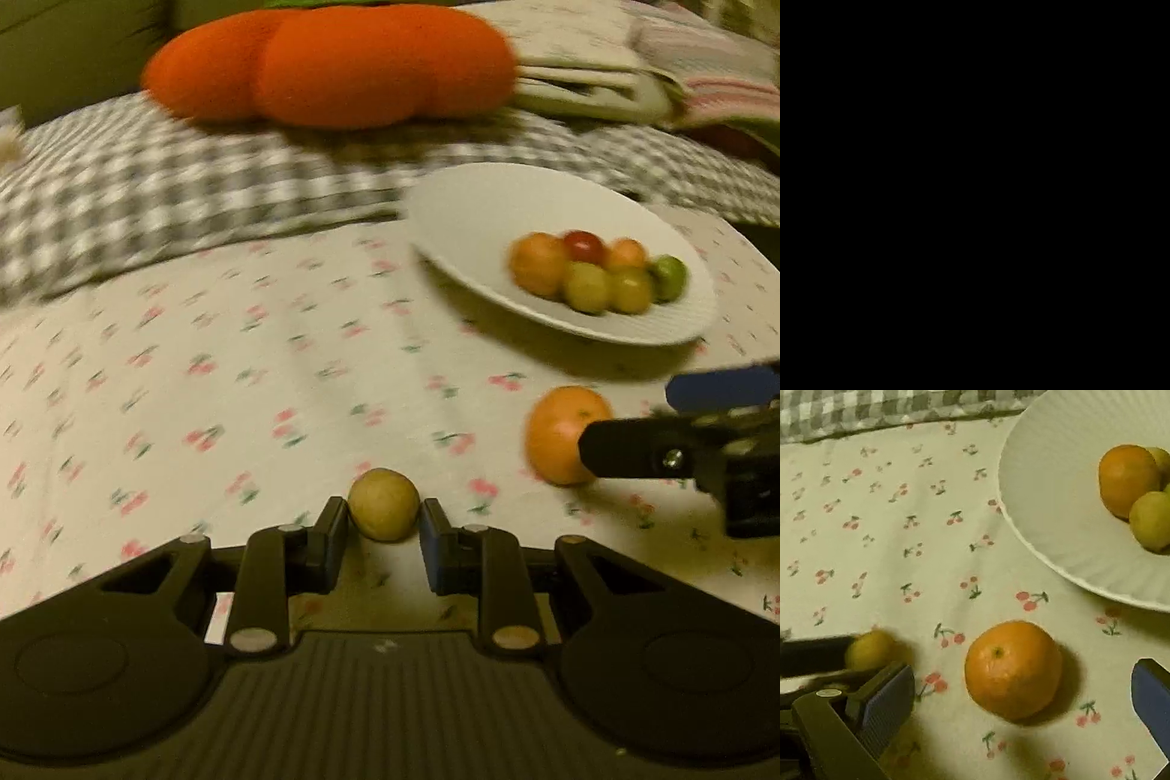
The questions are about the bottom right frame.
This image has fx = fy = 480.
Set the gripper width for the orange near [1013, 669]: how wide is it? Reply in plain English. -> A grasp on the orange near [1013, 669] requires a jaw opening of about 4.2 cm.
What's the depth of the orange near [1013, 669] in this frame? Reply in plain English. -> The orange near [1013, 669] sits 18.7 cm from the camera.
